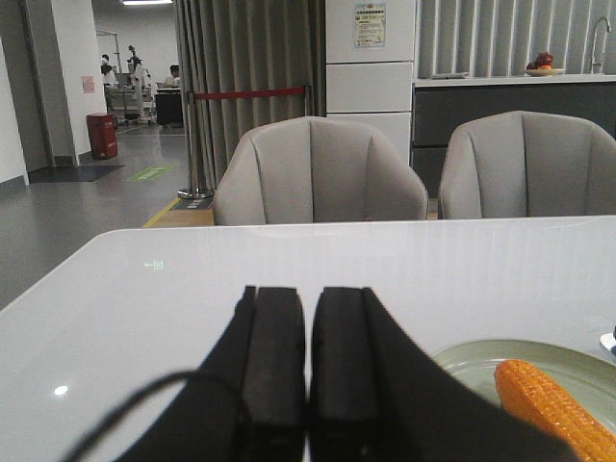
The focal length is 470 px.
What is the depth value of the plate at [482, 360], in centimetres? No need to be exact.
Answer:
Maybe 43 cm.
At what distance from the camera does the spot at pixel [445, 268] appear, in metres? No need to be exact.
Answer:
Approximately 0.67 m.
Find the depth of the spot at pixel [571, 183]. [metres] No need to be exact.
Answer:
The spot at pixel [571, 183] sits about 1.14 m away.
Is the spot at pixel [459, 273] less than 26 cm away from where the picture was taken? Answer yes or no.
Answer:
no
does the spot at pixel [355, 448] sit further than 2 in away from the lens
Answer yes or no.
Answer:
yes
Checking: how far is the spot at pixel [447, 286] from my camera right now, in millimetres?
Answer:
617 mm, roughly.
